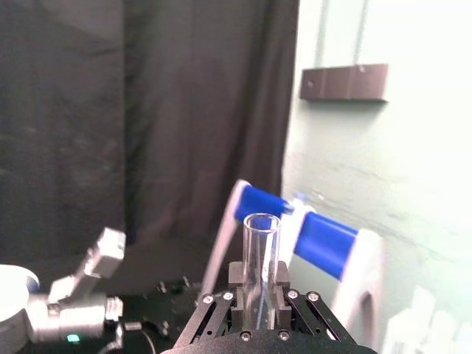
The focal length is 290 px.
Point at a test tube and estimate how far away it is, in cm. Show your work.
Location: (259, 272)
Opposite edges: (243, 271), (275, 272)
Size in the image = √((275 - 243)² + (272 - 271)²) = 32 px
Real size ≈ 1.5 cm
Depth = focal length × real size / size in the image = 290 × 1.5 / 32 = 13.6 cm
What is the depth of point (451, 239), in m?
0.633
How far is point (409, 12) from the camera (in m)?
0.664
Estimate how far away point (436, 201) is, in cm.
65.1
